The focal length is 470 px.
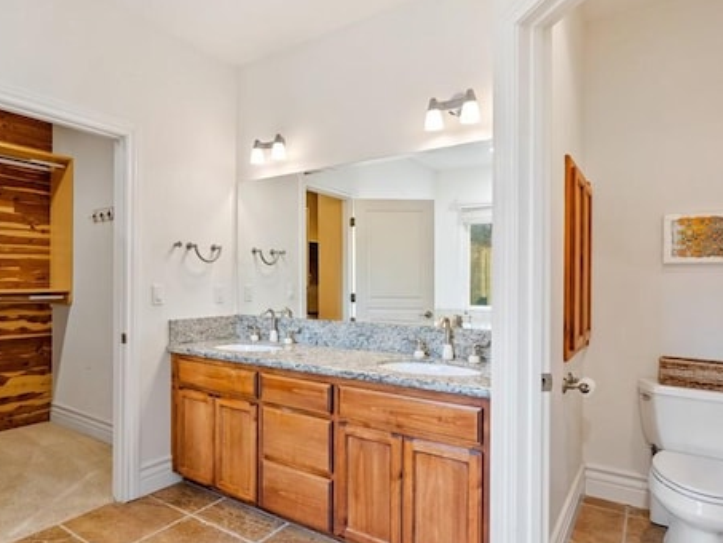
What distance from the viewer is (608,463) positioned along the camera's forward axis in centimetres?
284

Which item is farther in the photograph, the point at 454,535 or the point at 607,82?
the point at 607,82

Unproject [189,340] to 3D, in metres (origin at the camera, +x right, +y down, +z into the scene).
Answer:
(-1.08, 0.43, 2.80)

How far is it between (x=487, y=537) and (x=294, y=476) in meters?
0.90

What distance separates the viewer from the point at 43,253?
3.70 metres

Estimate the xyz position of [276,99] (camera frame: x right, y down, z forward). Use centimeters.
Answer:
(-56, -110, 301)

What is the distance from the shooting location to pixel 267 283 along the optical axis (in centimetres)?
307

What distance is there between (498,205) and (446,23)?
1.29 meters

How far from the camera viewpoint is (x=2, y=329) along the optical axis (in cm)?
349

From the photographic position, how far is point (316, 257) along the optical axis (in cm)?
289

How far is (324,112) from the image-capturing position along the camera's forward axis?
9.27ft

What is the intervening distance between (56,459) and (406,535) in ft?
8.29

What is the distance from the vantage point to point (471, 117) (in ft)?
7.49

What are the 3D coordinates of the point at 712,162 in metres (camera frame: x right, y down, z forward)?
(1.77, -0.55, 2.65)

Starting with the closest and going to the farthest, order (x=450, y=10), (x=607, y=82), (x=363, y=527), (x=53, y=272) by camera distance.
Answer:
(x=363, y=527) < (x=450, y=10) < (x=607, y=82) < (x=53, y=272)

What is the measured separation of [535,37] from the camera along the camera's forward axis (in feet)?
5.23

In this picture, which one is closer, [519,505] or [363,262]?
[519,505]

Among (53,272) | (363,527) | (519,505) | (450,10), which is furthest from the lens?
(53,272)

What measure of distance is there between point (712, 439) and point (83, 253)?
166 inches

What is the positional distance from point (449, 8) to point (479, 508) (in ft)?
7.41

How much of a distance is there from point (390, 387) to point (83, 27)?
7.60ft

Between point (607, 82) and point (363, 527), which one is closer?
point (363, 527)

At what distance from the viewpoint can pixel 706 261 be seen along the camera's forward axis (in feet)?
8.66
